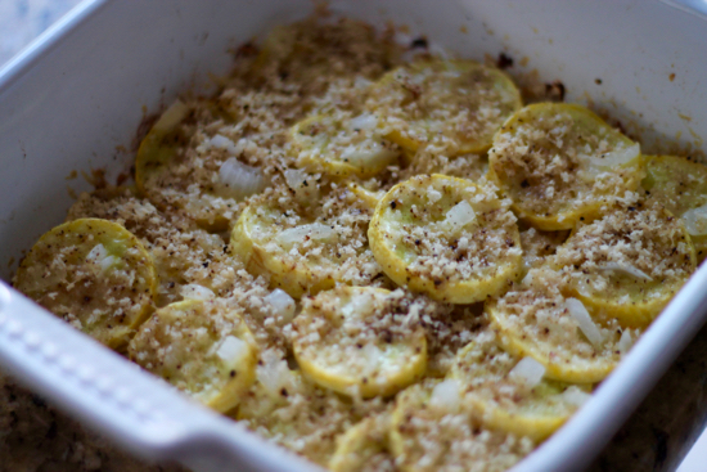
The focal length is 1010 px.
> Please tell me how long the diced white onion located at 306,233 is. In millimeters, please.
17 mm
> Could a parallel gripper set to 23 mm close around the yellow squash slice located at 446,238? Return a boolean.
false
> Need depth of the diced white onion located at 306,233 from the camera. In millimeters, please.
312 mm
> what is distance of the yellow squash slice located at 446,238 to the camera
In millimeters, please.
307 mm
